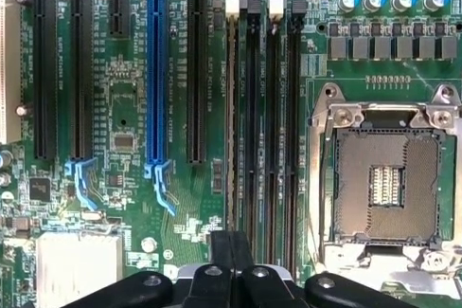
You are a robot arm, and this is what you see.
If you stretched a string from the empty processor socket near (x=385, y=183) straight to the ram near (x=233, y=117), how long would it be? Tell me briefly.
Straight-line distance, the empty processor socket near (x=385, y=183) to the ram near (x=233, y=117): 8.4 centimeters.
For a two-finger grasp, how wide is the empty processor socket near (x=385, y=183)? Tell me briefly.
The physical width of the empty processor socket near (x=385, y=183) comes out to 4.8 centimeters.
